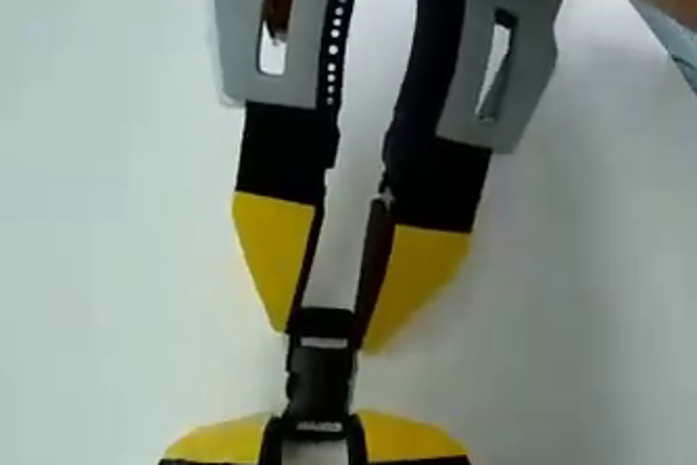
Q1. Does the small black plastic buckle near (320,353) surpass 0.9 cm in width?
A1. Yep.

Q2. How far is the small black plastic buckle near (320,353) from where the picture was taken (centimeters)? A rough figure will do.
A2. ~12 cm.

